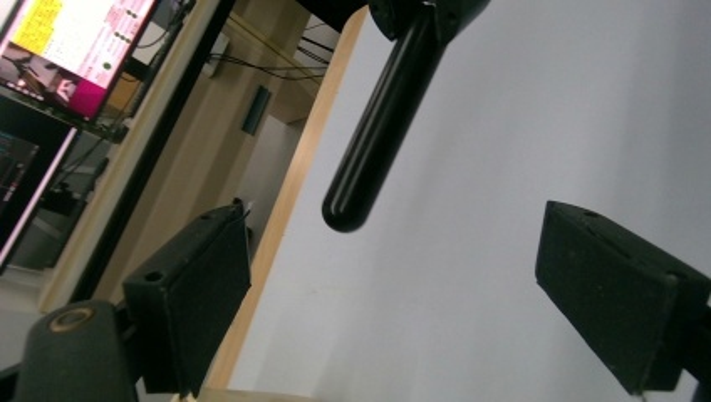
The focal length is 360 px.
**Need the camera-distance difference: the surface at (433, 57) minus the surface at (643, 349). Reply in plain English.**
The range offset of the surface at (433, 57) beyond the surface at (643, 349) is 6.3 cm.

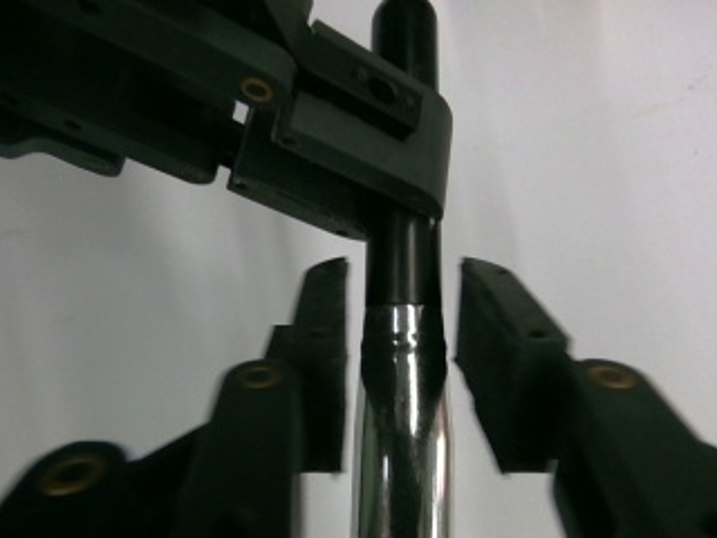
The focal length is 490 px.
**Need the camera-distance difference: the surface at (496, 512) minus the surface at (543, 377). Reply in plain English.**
The range offset of the surface at (496, 512) beyond the surface at (543, 377) is 16.0 cm.

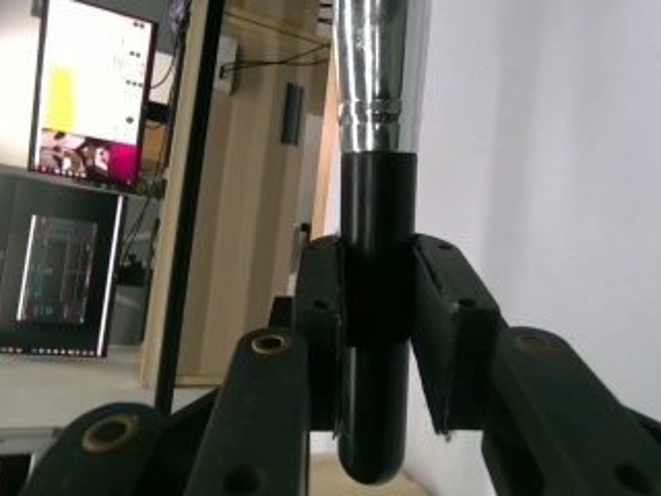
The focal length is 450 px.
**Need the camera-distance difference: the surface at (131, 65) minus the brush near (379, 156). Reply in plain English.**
The range offset of the surface at (131, 65) beyond the brush near (379, 156) is 156.3 cm.

